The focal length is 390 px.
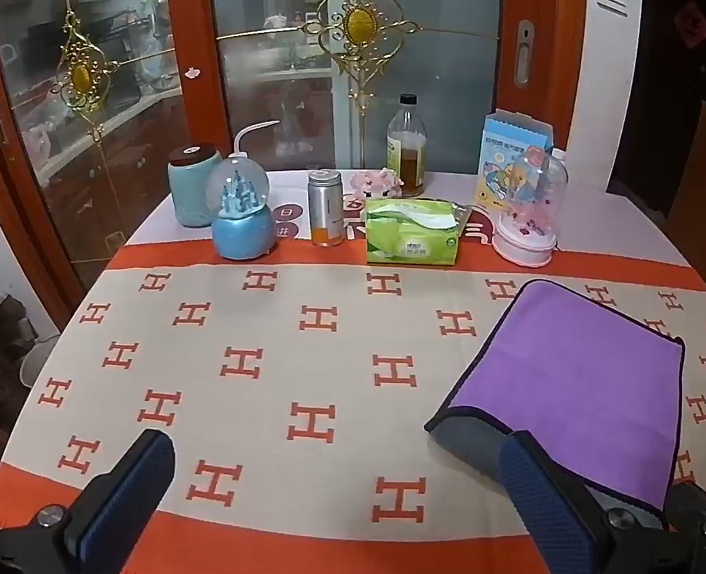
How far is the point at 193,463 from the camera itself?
330 mm

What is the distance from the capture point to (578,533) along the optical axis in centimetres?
6.3

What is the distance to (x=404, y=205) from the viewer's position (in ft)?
1.859

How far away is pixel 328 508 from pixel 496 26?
0.907 meters

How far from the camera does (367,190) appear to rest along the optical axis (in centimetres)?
64.3

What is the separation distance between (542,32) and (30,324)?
1.922 m

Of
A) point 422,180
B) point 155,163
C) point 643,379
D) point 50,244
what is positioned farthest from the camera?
point 50,244

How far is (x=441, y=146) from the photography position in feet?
2.846

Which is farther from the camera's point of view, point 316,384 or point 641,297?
point 641,297

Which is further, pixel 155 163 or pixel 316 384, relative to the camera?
pixel 155 163

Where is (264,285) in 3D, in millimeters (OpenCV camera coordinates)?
(-124, -3, 537)

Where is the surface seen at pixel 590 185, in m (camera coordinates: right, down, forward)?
(0.613, -0.273, 0.848)

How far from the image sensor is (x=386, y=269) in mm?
564

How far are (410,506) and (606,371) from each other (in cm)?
30.2

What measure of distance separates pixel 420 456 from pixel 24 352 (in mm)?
1603

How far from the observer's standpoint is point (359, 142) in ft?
2.858

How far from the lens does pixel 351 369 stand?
42.5cm

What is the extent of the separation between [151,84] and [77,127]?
10.88 inches

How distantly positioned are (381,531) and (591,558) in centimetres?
27.8

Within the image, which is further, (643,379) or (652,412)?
(643,379)

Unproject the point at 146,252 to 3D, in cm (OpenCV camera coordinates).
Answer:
(-36.1, -6.8, 61.5)

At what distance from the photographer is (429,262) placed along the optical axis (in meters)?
0.559

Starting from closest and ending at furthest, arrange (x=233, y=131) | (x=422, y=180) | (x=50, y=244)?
(x=422, y=180)
(x=233, y=131)
(x=50, y=244)
